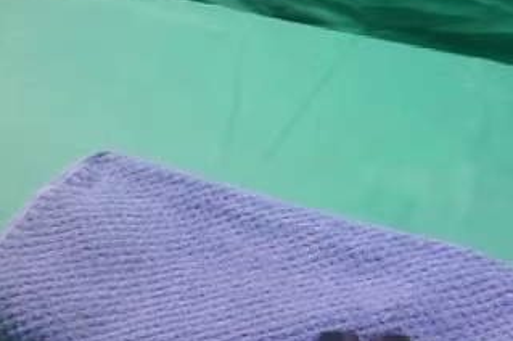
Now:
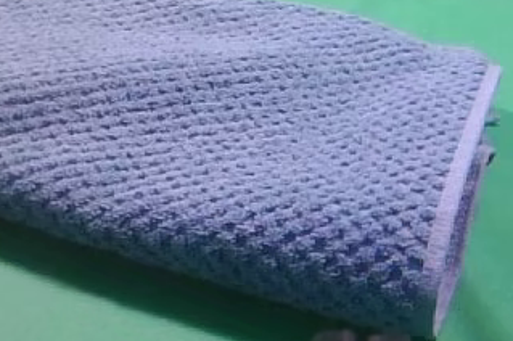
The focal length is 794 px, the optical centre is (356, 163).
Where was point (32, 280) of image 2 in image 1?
out of view
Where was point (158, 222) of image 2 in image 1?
out of view
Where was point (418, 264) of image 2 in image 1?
out of view
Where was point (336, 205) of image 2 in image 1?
out of view
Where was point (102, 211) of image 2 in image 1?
out of view
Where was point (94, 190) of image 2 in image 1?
out of view
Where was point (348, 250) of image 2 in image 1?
out of view
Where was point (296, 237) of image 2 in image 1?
out of view
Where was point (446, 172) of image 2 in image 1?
out of view
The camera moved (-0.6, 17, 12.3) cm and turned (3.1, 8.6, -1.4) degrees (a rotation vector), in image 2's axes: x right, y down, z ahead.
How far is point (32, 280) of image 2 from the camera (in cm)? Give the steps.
Match in image 1: out of view, so can't triangulate
Depth by eye ~ 30.4 cm
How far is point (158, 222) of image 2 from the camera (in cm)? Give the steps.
Match in image 1: out of view, so can't triangulate
Depth by eye ~ 29.6 cm
